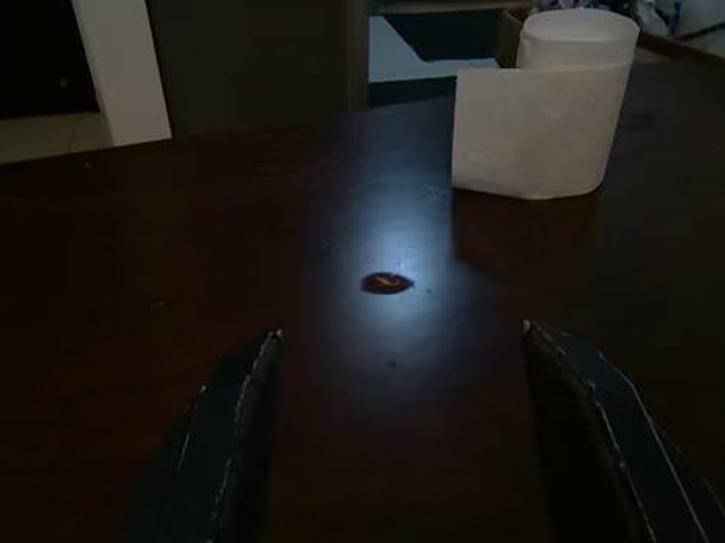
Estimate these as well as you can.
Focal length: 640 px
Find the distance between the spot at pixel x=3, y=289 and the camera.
The depth is 34.7 cm.

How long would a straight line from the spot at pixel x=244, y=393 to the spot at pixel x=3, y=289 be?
It's about 31.9 cm.

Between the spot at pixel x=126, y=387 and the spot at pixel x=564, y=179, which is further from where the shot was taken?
The spot at pixel x=564, y=179, it's more distant.

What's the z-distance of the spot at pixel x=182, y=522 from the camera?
Looks like 6.6 cm.

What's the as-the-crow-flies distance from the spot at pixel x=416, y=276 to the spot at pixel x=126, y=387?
Roughly 16.4 cm in a straight line.

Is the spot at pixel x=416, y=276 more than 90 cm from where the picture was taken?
no

